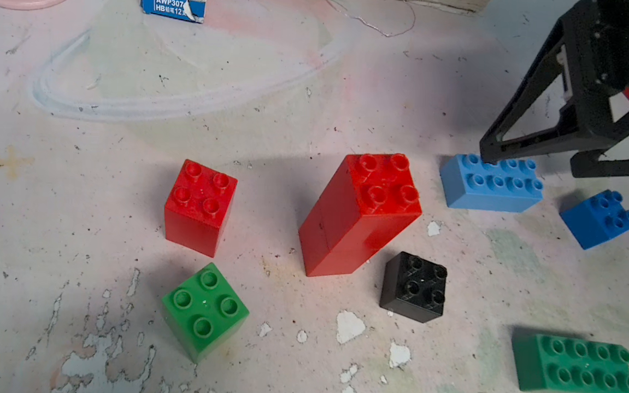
> How far off is the point at (104, 135) from the green square brick seen at (203, 312)?
(A) 3.4 centimeters (B) 29.9 centimeters (C) 14.5 centimeters (D) 7.0 centimeters
C
> How far off is the point at (374, 165) from the point at (476, 95)?
(A) 43.2 centimeters (B) 22.3 centimeters
B
> How far off is the point at (90, 128) from the point at (451, 16)?
(A) 34.3 centimeters (B) 50.5 centimeters
A
> How far off is the point at (193, 4) from the point at (54, 226)?
(A) 28.6 centimeters (B) 12.8 centimeters (C) 19.1 centimeters
C
